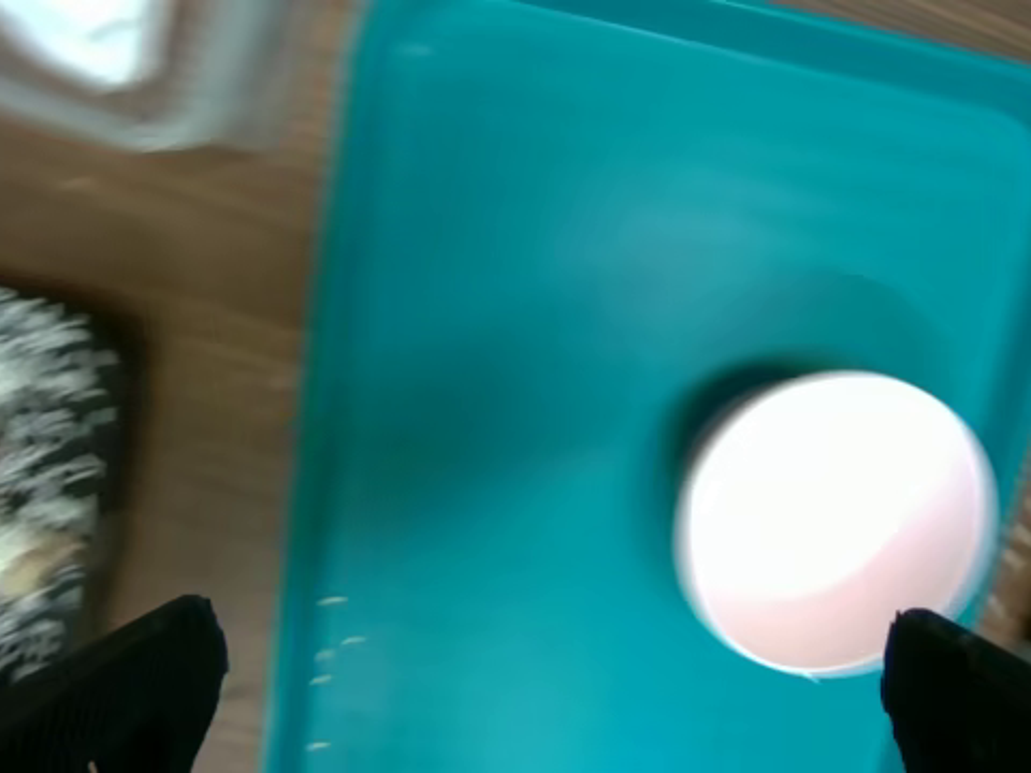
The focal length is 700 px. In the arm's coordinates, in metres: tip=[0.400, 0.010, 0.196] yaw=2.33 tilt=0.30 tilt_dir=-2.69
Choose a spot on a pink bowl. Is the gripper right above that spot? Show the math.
Pink bowl: at (838, 503)
Spot straight below the gripper: (509, 388)
Gap right in the picture ≈ 0.143 m
Gap up in the picture ≈ -0.051 m
Picture right, in the arm's axes = (cos(yaw), sin(yaw)) = (cos(2.33), sin(2.33)) = (-0.688, 0.725)
Picture up, in the arm's axes = (-sin(yaw), cos(yaw)) = (-0.725, -0.688)
Move = gap right × picture right + gap up × picture up = 0.143 × (-0.688, 0.725) + (-0.051) × (-0.725, -0.688) = (-0.061, 0.139) m
New position = tip + move = (0.400, 0.010) + (-0.061, 0.139) = (0.339, 0.149) m
Length of the move = √((-0.061)² + 0.139²) = 0.152 m
Lined up (within 0.02 m)? 0.152 ≥ 0.02, so no
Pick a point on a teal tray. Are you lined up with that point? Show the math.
Teal tray: at (690, 200)
Spot straight below the gripper: (509, 388)
Gap right in the picture ≈ 0.072 m
Gap up in the picture ≈ 0.076 m
Picture right, in the arm's axes = (cos(yaw), sin(yaw)) = (cos(2.33), sin(2.33)) = (-0.688, 0.725)
Picture up, in the arm's axes = (-sin(yaw), cos(yaw)) = (-0.725, -0.688)
Move = gap right × picture right + gap up × picture up = 0.072 × (-0.688, 0.725) + 0.076 × (-0.725, -0.688) = (-0.105, 0.000) m
New position = tip + move = (0.400, 0.010) + (-0.105, 0.000) = (0.295, 0.010) m
Length of the move = √((-0.105)² + 0.000²) = 0.105 m
Lined up (within 0.02 m)? 0.105 ≥ 0.02, so no
